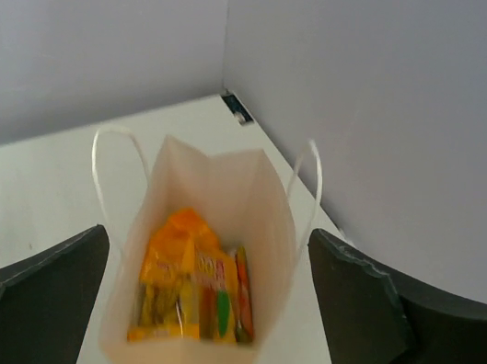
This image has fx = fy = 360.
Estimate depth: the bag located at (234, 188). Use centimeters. Its depth is about 40.3 centimetres.
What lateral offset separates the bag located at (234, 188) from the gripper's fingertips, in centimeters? My estimate is 1.8 centimetres to the right.
